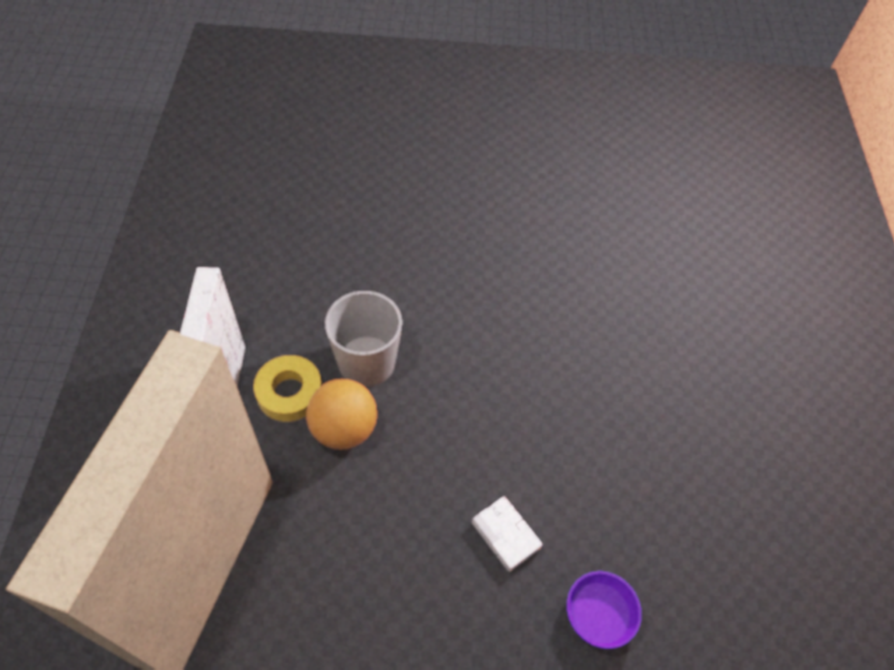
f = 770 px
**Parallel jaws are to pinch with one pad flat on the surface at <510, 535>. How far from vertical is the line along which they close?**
Approximately 0 deg.

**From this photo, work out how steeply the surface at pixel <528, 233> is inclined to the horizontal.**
Approximately 0 deg.

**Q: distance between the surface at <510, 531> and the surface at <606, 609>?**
Approximately 107 mm.

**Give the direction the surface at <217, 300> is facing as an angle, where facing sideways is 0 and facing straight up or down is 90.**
Approximately 2 deg.

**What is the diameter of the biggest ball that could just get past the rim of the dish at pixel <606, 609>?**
Approximately 61 mm.

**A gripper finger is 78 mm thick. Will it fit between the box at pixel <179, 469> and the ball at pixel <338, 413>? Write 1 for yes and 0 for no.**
0

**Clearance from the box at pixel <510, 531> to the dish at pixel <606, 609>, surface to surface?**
Approximately 44 mm.

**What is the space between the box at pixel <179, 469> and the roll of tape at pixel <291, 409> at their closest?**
Approximately 62 mm.

